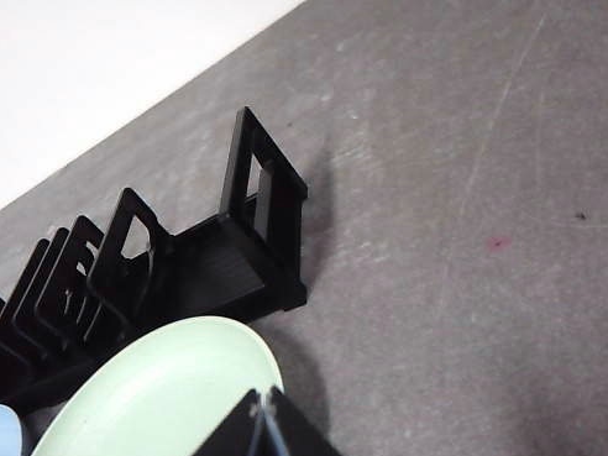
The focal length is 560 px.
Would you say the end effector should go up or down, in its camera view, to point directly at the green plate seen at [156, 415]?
Needs to go down.
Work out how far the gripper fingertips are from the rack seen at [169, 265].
I estimate 322mm.
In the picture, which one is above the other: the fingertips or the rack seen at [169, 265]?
In the picture, the rack seen at [169, 265] is above the fingertips.
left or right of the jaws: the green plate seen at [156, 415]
I'd say left.
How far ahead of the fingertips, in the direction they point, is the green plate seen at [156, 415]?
It's 173mm.
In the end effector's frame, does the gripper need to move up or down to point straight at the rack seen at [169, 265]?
It's down.
